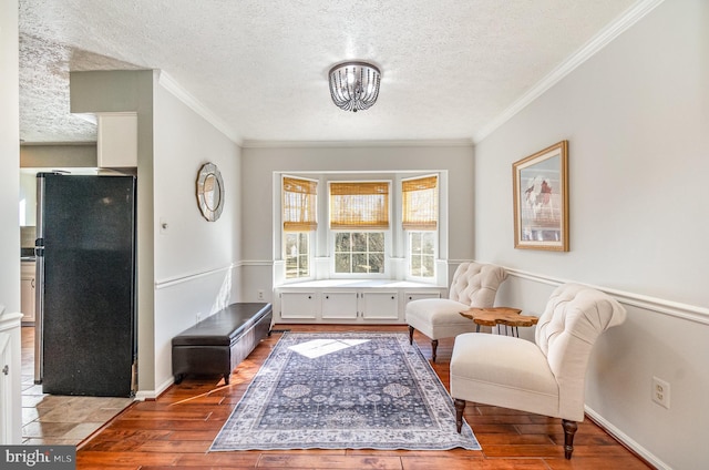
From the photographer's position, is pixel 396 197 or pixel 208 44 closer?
pixel 208 44

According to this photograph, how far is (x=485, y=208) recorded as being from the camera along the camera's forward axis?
13.8 feet

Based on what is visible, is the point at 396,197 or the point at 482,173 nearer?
the point at 482,173

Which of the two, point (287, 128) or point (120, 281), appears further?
point (287, 128)

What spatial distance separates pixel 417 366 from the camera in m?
3.25

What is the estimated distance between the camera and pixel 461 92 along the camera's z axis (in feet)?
10.1

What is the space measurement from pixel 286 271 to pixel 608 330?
12.6ft

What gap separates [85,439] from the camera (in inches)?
83.3

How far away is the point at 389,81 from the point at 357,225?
2.68 meters

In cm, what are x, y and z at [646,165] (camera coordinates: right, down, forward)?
(161, -38, 189)

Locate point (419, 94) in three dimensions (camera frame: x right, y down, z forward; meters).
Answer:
(0.59, -1.27, 3.11)

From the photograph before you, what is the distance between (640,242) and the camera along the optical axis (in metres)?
1.92

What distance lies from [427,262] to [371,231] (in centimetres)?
95

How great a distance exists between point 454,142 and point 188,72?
3.25 meters

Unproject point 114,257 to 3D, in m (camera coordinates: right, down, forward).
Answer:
(-1.87, 0.18, 2.68)

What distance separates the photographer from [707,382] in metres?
1.57

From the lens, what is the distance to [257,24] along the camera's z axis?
2062 millimetres

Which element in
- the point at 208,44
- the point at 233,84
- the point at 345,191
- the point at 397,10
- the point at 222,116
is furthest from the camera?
the point at 345,191

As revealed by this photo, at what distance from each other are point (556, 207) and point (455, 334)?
59.2 inches

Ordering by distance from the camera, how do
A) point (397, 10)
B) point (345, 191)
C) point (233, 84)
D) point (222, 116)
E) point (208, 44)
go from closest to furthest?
point (397, 10)
point (208, 44)
point (233, 84)
point (222, 116)
point (345, 191)

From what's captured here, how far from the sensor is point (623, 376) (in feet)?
6.68

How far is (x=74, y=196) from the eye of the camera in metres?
2.68

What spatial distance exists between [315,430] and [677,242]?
2269mm
